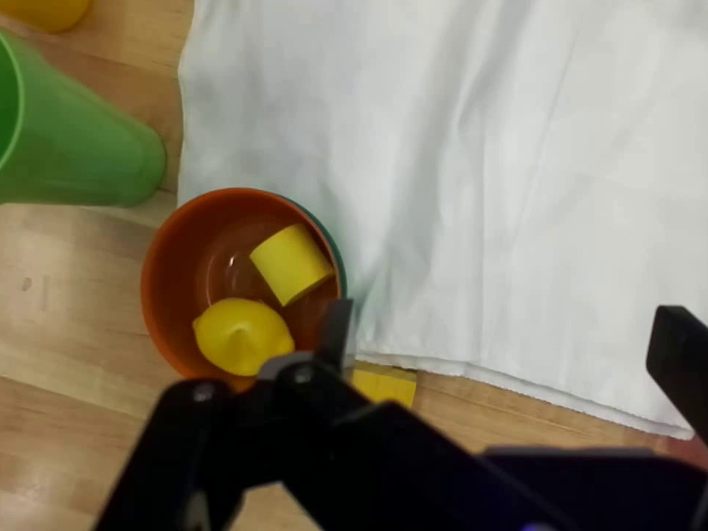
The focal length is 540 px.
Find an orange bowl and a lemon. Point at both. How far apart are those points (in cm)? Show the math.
Orange bowl: pixel (178, 266), depth ~ 32.9 cm
Lemon: pixel (240, 338), depth ~ 30.6 cm
Difference across the image ~ 6.0 cm
Depth difference = 32.9 - 30.6 = 2.3 cm
Distance = sqrt(difference across the image**2 + depth difference**2) = sqrt(6.0**2 + 2.3**2) = 6.4 cm
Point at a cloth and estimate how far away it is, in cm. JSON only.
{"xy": [560, 198], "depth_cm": 36.7}
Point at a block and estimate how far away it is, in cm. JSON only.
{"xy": [386, 383], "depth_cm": 32.2}
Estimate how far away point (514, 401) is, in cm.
36.6
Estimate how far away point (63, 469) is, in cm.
38.5
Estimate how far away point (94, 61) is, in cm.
37.8
